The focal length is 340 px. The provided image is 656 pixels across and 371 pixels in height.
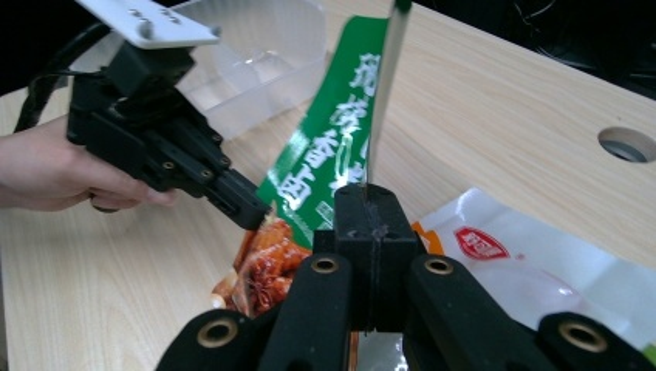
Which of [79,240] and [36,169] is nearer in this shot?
[36,169]

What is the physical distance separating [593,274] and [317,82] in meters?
0.302

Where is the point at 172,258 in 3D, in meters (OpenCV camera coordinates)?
(-0.128, 0.061, 0.277)

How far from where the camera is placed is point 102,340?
0.782ft

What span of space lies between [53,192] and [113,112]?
8.3 centimetres

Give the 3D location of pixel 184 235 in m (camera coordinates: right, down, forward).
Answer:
(-0.124, 0.044, 0.291)

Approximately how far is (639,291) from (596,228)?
129 millimetres

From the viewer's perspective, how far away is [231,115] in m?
0.337

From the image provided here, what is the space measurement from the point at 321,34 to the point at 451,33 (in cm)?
22.1

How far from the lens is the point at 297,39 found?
1.349 feet

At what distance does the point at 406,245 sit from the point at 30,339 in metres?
0.304

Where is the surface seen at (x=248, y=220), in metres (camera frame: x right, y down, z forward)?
(-0.051, 0.023, 0.218)

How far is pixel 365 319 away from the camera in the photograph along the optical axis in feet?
0.265

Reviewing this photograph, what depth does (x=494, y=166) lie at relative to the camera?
1.023 ft

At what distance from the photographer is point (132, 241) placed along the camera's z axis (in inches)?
11.44

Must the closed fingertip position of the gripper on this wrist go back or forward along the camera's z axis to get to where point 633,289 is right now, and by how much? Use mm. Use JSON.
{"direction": "forward", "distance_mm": 44}

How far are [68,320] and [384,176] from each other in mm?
278

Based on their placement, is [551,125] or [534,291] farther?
[551,125]

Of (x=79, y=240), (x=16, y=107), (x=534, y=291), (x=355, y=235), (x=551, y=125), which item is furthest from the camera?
(x=16, y=107)

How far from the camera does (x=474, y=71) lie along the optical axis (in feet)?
1.352

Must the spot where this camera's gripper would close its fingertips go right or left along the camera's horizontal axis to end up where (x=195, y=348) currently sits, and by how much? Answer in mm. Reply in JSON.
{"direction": "left", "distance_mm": 30}

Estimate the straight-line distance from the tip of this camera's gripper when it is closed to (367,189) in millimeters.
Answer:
8

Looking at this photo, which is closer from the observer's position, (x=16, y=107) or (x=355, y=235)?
(x=355, y=235)

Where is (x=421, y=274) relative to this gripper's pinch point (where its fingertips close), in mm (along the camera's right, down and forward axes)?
(10, 11, -44)

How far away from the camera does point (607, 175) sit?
0.294 m

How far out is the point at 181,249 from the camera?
11.10 inches

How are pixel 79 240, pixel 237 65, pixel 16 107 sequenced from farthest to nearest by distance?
pixel 16 107
pixel 237 65
pixel 79 240
